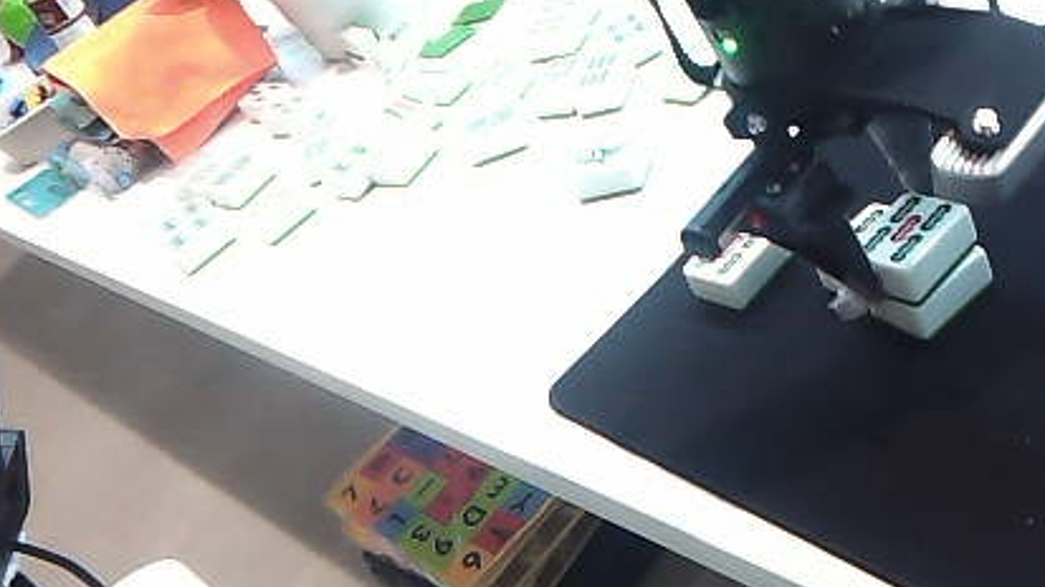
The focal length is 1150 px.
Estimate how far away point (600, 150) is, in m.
0.69
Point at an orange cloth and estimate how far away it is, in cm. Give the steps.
Position in the image: (170, 61)
Edges: (118, 15), (228, 115)
Size in the image = √((228 - 118)² + (115 - 15)²) = 149 px
Real size ≈ 13.2 cm
Depth = focal length · real size / size in the image = 1150 · 13.2 / 149 = 101.9 cm
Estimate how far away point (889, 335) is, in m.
0.51
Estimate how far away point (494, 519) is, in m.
1.33
